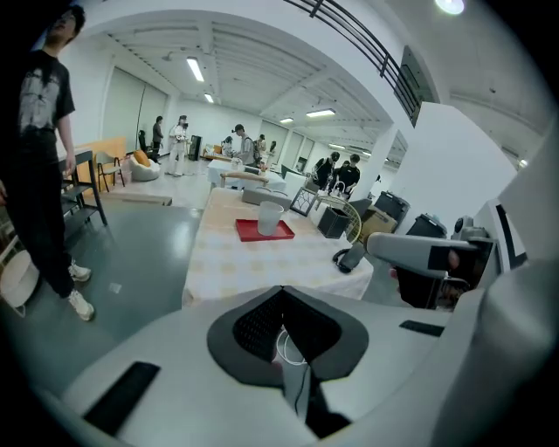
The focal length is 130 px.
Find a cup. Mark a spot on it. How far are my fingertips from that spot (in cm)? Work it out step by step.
Where the fingertips would meet: at (290, 283), depth ≈ 11.0 cm
Cup: at (271, 211), depth ≈ 40.4 cm
Forward = object depth - fingertip depth = 40.4 - 11.0 = 29.4 cm
Right of the fingertips ≈ -3.8 cm
Down from the fingertips ≈ -8.9 cm
Straight-line distance = √(forward² + right² + down²) = √(29.4² + (-3.8)² + (-8.9)²) = 31.0 cm
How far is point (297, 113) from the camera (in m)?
3.972
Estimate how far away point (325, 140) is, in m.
5.204
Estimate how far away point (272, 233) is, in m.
0.440
